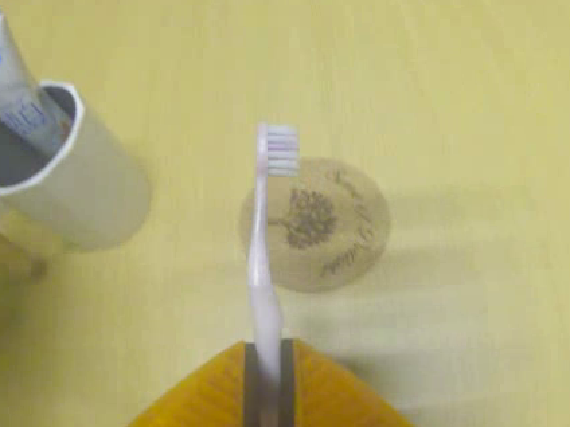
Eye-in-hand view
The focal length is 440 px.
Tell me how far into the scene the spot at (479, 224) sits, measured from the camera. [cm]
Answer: About 25.9 centimeters.
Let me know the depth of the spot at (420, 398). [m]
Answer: The depth is 0.221 meters.
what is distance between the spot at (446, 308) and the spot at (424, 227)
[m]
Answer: roughly 0.060 meters
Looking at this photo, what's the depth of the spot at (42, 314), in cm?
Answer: About 26.9 centimeters from the camera.
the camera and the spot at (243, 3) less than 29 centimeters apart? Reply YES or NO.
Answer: NO
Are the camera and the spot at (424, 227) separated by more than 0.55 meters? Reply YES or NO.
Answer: NO
